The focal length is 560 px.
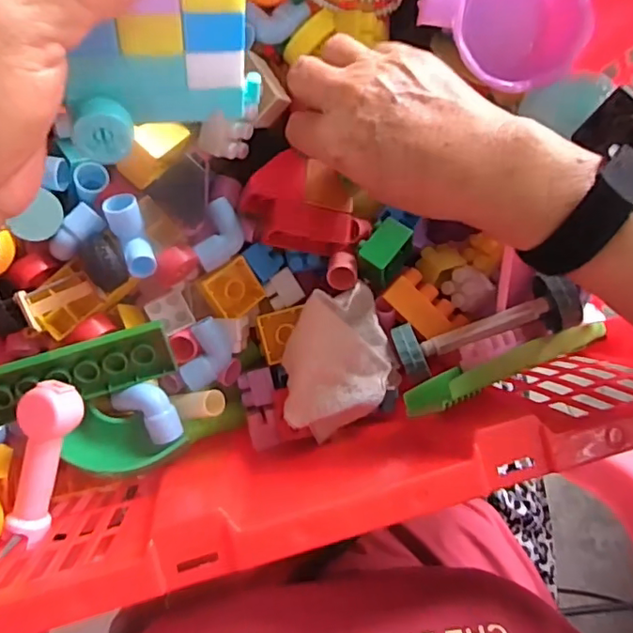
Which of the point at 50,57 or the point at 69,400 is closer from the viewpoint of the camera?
the point at 50,57

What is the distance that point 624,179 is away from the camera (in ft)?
0.758

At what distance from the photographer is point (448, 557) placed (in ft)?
1.308

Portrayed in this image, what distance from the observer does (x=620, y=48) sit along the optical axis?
12.85 inches

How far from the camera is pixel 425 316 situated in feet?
1.173

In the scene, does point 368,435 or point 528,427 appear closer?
point 528,427

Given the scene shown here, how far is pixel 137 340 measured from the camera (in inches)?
12.50

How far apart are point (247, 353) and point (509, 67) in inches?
9.52

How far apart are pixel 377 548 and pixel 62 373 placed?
0.244m

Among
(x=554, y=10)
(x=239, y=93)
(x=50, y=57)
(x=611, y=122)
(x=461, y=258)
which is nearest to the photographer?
(x=50, y=57)

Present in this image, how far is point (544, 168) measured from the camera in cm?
24.5

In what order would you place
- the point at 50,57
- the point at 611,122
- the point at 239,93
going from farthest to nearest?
the point at 611,122, the point at 239,93, the point at 50,57

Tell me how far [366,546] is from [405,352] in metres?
0.155

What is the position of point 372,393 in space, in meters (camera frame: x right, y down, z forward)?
(0.033, 0.046, 0.334)

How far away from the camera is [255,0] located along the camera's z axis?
337 millimetres

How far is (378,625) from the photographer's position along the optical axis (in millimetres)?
286

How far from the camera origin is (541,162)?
0.245 m

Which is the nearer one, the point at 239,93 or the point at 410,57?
the point at 239,93

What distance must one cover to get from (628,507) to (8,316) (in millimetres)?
454

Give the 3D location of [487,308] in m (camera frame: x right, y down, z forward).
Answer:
(0.113, -0.005, 0.372)

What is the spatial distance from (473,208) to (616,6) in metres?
0.162

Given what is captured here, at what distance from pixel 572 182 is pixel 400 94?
8.9 centimetres

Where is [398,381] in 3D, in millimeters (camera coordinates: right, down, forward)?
(51, 40, 345)
